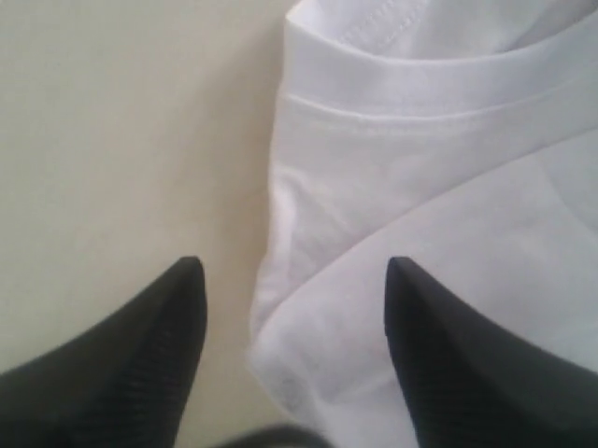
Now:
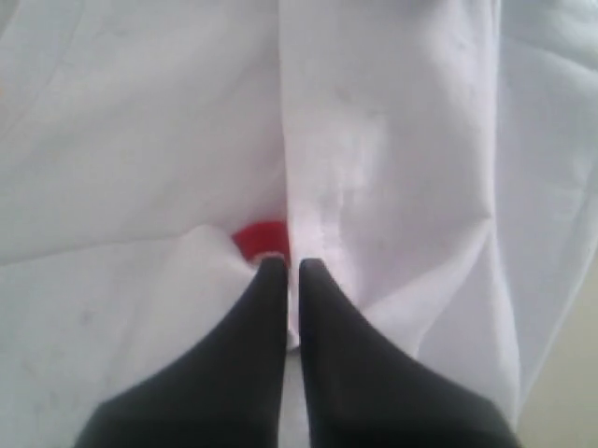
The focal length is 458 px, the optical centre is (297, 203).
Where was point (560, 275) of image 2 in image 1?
out of view
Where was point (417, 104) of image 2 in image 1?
out of view
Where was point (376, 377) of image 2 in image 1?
on the gripper
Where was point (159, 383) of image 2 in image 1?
on the gripper
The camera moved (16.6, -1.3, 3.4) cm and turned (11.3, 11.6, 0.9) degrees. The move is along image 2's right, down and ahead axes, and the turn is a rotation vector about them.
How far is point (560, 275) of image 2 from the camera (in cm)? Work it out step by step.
Match in image 1: out of view, so can't triangulate
Estimated depth ≈ 21.7 cm
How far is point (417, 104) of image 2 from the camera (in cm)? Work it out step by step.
Match in image 1: out of view, so can't triangulate
Estimated depth ≈ 18.6 cm
